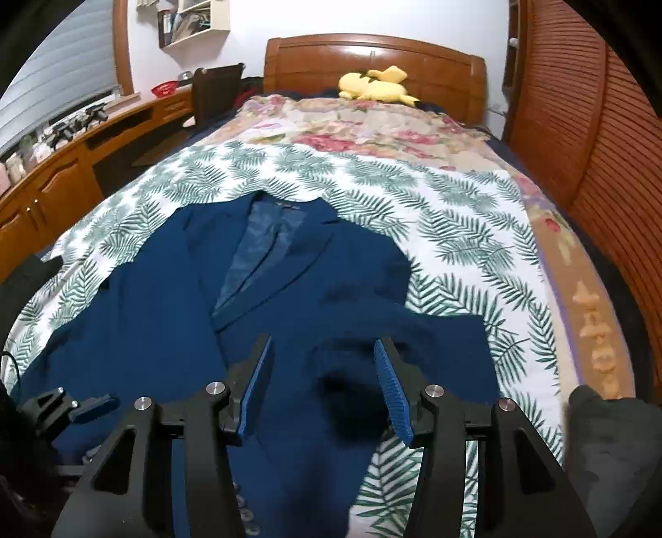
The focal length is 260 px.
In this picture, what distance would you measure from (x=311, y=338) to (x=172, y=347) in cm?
17.2

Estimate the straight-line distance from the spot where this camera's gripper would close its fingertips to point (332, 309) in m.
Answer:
0.17

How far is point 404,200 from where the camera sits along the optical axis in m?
0.50

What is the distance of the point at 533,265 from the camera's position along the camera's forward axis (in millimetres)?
348

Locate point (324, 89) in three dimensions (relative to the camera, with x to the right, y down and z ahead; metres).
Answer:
(0.002, -1.104, 1.230)

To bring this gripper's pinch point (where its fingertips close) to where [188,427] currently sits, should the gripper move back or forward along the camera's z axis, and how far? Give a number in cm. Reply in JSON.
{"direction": "back", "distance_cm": 7.4}

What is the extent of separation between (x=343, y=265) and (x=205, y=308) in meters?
0.19

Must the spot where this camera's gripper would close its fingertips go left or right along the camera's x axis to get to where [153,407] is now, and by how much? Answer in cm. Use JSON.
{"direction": "left", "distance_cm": 5.7}

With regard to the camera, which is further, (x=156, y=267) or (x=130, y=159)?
(x=130, y=159)

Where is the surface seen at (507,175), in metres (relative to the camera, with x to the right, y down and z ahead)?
(0.507, -0.275, 0.529)

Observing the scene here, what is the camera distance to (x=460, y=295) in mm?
325

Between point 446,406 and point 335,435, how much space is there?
17.2 centimetres

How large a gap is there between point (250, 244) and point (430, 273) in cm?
28.6

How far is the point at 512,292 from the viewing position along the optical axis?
320 mm

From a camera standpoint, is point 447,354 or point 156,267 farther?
point 156,267

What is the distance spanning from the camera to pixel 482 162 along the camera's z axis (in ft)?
2.03

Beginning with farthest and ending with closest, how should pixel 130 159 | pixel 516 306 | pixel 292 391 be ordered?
pixel 130 159, pixel 516 306, pixel 292 391

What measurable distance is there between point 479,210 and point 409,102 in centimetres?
100.4

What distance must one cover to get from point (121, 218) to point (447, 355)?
2.401 feet

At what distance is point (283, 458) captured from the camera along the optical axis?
181mm

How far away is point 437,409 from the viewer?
0.213 ft

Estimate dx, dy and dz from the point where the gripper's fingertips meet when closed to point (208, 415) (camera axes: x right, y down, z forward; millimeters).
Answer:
(-35, 5, -68)

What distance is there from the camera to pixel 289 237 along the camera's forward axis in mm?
404

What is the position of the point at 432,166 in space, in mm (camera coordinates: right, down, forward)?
(316, -318, 651)

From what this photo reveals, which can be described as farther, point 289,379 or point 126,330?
point 126,330

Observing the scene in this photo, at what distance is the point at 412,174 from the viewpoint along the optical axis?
0.59 meters

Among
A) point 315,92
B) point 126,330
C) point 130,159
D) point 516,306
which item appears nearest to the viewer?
point 126,330
